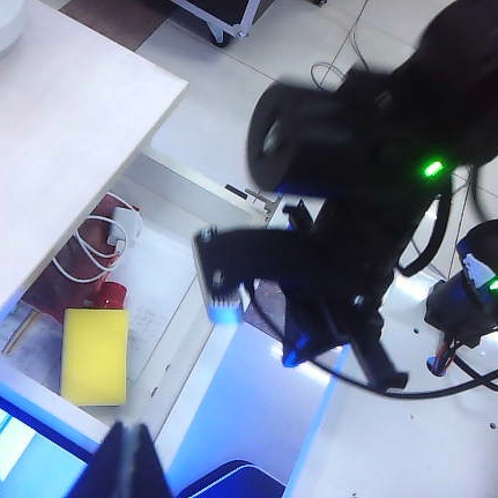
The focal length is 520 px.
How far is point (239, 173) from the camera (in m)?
1.597
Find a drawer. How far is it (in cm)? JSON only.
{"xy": [175, 339], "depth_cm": 64.9}
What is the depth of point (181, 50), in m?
1.845
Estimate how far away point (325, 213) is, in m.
0.332
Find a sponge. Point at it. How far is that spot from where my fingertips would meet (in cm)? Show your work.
Where the fingertips would meet: pixel (129, 432), depth ≈ 9.5 cm
Sponge: pixel (95, 333), depth ≈ 57.9 cm
Forward = object depth - fingertip depth = 57.9 - 9.5 = 48.4 cm
Right of the fingertips ≈ -8.5 cm
Down from the fingertips ≈ 8.5 cm
Distance = √(forward² + right² + down²) = √(48.4² + (-8.5)² + 8.5²) = 49.9 cm
